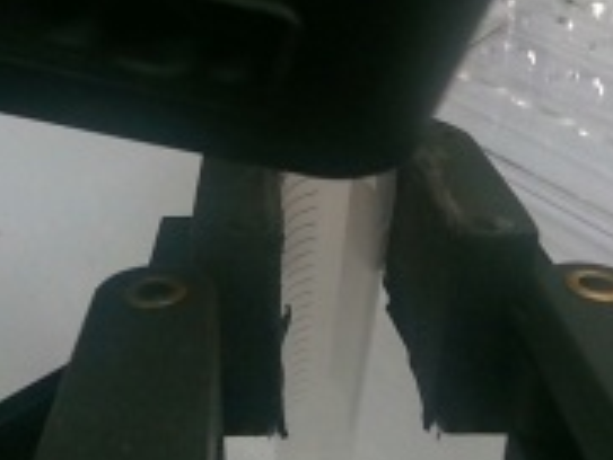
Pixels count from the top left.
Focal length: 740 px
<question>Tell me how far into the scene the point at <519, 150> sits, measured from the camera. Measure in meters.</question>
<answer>About 0.244 m</answer>
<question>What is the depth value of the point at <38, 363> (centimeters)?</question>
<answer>About 20.4 cm</answer>
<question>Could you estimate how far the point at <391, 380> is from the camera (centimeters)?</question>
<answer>About 19.6 cm</answer>
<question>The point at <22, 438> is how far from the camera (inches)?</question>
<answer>About 3.0 in</answer>
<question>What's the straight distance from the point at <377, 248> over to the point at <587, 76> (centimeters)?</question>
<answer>About 13.0 cm</answer>
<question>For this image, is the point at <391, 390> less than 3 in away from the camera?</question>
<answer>No</answer>
